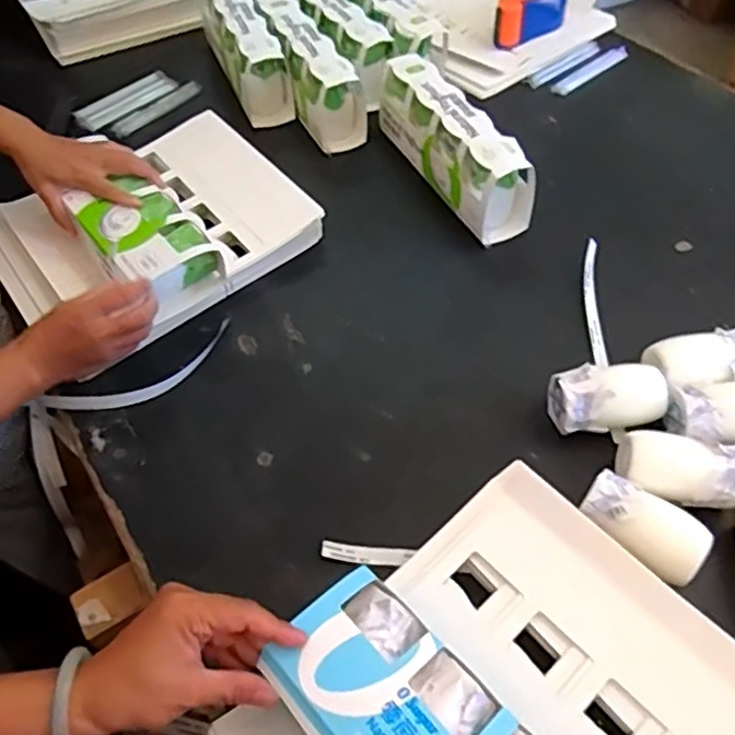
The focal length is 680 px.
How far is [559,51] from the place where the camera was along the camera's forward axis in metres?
1.015

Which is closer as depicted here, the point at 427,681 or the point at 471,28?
the point at 427,681

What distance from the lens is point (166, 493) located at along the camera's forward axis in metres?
0.604

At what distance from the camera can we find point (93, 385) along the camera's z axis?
66.6 centimetres

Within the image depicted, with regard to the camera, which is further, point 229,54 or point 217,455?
point 229,54

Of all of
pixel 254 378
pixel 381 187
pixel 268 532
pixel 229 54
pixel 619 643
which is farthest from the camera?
pixel 229 54

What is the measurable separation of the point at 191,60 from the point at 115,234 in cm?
47.7

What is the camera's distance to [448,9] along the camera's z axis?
113.0 cm

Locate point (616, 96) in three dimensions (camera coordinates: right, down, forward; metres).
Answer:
(0.352, -0.383, 0.961)

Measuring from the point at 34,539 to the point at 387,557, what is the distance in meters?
0.413

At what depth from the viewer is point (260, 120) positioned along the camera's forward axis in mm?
945

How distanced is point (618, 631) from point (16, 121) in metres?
0.744

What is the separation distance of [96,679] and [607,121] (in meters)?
0.888

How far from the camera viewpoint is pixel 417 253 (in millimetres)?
787

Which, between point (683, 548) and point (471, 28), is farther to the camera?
point (471, 28)

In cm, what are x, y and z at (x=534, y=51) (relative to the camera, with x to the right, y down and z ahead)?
(25.1, -47.4, 102.1)

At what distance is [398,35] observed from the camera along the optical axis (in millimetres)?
901

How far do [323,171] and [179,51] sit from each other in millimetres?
377

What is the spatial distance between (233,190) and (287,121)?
21.7cm

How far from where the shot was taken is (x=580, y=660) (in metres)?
0.493

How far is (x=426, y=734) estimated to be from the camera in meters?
0.415

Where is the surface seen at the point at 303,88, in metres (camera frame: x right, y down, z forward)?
(-0.083, -0.362, 0.880)

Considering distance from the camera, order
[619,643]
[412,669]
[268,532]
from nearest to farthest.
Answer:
1. [412,669]
2. [619,643]
3. [268,532]
